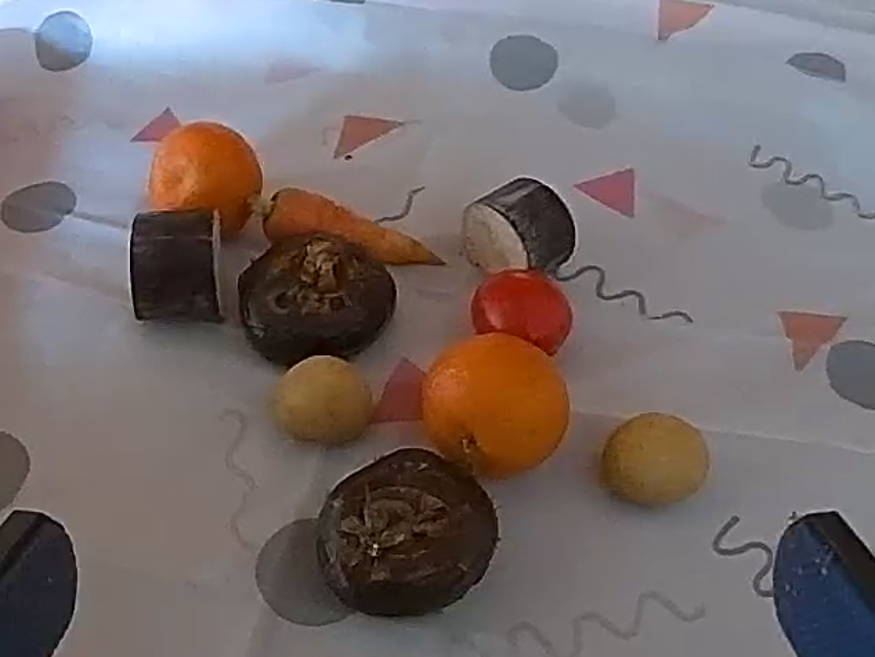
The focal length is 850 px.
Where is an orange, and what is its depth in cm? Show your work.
Position in the image: (498, 407)
Edge pixels: (422, 405), (568, 405)
Span in the image = 568 - 422 = 146 px
True span ≈ 3.8 cm
Distance from the camera = focal length * true span / span in the image = 850 * 3.8 / 146 = 22.1 cm
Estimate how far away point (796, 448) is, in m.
0.237
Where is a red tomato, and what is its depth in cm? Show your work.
Position in the image: (528, 306)
Edge pixels: (475, 292), (573, 322)
Span in the image = sqrt((573 - 475)^2 + (322 - 292)^2) = 102 px
True span ≈ 3.1 cm
Distance from the camera = focal length * true span / span in the image = 850 * 3.1 / 102 = 25.8 cm
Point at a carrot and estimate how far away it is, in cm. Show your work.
Position in the image: (290, 213)
Edge pixels: (260, 210), (416, 239)
Span in the image = sqrt((416 - 260)^2 + (239 - 210)^2) = 159 px
True span ≈ 5.4 cm
Distance from the camera = focal length * true span / span in the image = 850 * 5.4 / 159 = 28.9 cm
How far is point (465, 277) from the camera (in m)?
0.290
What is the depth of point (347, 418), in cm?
23.0
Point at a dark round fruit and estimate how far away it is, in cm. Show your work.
Position in the image: (407, 531)
Edge pixels: (325, 581), (485, 491)
Span in the image = sqrt((485 - 325)^2 + (581 - 491)^2) = 184 px
True span ≈ 4.5 cm
Distance from the camera = focal length * true span / span in the image = 850 * 4.5 / 184 = 20.8 cm
